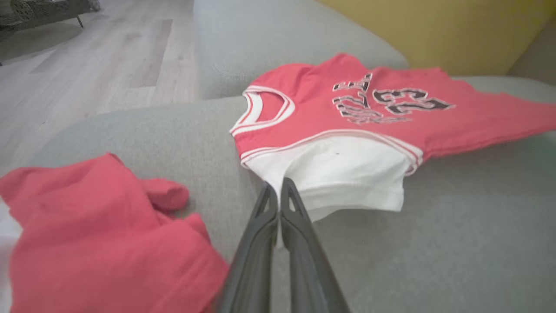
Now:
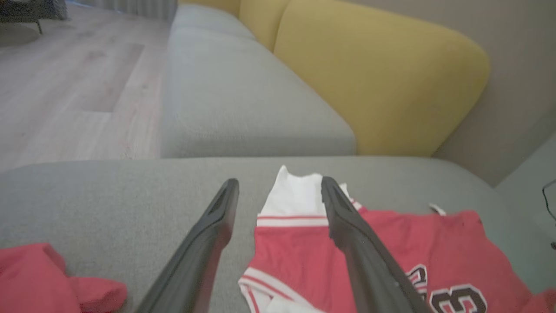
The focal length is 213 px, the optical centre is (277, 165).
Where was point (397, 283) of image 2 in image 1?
on the gripper
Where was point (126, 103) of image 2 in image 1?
[166, 76]
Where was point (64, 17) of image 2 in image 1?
[98, 8]
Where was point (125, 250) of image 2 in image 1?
[183, 165]
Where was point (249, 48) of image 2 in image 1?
out of view
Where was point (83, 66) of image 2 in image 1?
[123, 49]
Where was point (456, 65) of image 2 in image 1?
out of view
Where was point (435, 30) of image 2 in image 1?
out of view
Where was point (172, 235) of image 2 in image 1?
[224, 152]
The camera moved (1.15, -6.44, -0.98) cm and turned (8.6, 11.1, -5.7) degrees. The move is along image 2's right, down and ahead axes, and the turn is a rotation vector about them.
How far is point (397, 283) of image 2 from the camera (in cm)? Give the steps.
Match in image 1: it moves with the camera, so can't triangulate
Depth ≈ 5.6 cm
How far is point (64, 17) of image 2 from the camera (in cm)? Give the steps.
Match in image 1: (98, 8)
Lens distortion: too large to triangulate
Depth ≈ 178.8 cm
